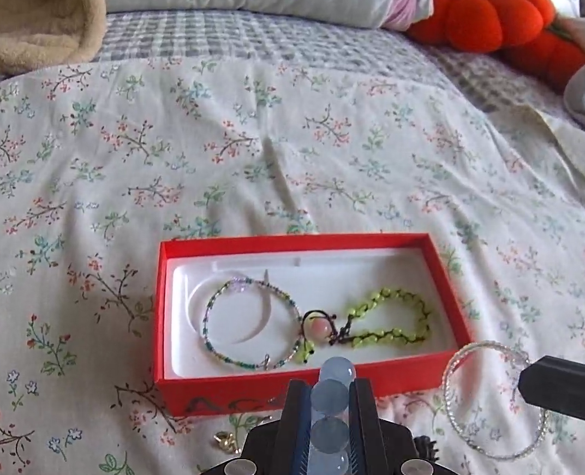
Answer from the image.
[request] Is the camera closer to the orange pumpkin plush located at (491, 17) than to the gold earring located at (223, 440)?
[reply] No.
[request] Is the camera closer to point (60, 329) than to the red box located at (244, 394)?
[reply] No.
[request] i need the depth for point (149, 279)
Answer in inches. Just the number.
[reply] 11
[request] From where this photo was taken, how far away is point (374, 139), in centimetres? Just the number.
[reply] 45
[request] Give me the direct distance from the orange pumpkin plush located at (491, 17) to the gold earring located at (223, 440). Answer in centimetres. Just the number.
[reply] 82
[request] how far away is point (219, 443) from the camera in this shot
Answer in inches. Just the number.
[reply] 8
